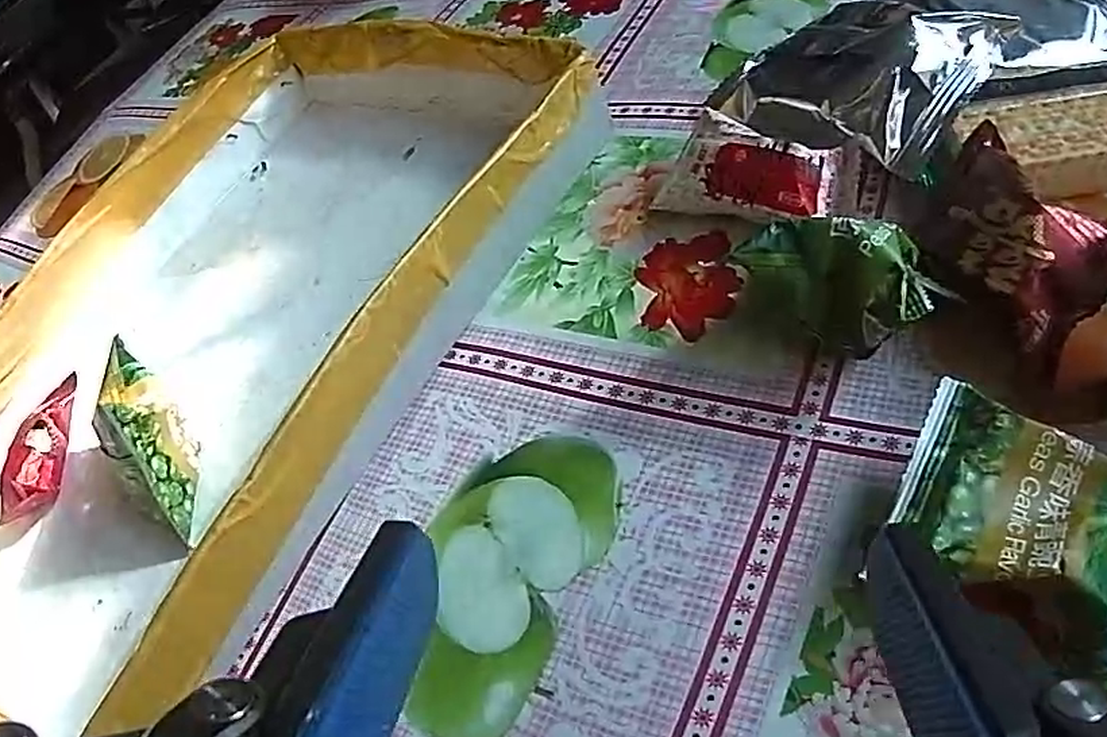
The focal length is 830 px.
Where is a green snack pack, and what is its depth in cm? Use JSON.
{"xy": [844, 273], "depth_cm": 19.7}
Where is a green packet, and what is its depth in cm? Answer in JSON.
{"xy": [1076, 535], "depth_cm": 15.0}
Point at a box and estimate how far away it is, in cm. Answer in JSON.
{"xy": [304, 236], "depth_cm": 31.1}
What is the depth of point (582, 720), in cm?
16.9
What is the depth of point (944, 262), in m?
0.21
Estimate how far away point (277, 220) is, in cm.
32.3
